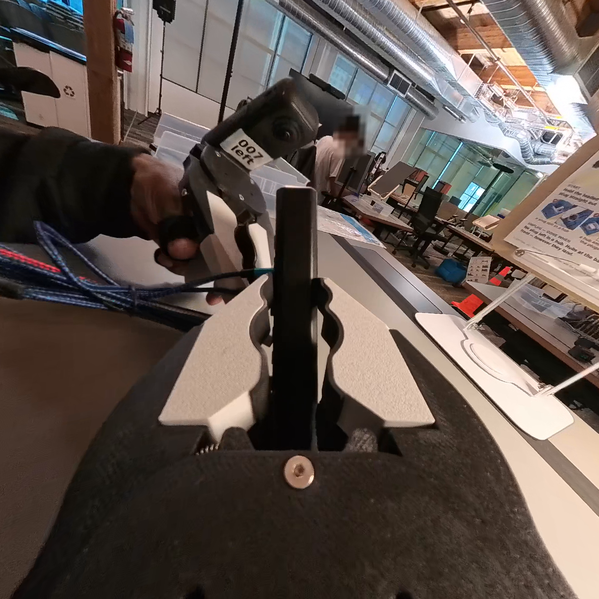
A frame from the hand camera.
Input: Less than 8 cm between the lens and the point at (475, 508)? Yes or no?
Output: Yes
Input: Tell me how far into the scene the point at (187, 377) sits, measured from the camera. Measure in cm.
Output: I'd estimate 7.4 cm.
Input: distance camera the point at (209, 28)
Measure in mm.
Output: The point at (209, 28) sits about 4832 mm away.
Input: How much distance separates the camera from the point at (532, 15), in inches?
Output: About 92.3 in.
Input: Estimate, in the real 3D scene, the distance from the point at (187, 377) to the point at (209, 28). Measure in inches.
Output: They're about 286.3 in apart.
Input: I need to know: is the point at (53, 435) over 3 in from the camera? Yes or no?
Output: Yes
